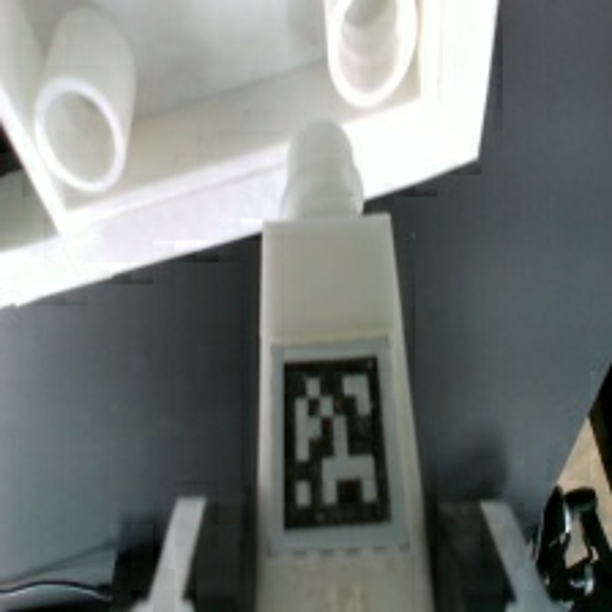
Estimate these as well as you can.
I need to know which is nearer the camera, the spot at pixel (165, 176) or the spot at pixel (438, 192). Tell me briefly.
Should be the spot at pixel (165, 176).
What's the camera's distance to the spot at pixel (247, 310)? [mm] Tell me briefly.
Close to 277 millimetres.
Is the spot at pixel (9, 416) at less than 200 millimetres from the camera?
Nope.
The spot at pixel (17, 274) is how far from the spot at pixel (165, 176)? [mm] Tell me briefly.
Close to 80 millimetres.
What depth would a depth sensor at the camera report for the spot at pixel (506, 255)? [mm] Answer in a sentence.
Its depth is about 274 millimetres.
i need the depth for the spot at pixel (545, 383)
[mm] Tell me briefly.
Somewhere near 354 millimetres.
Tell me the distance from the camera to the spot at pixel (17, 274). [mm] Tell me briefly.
Somewhere near 203 millimetres.
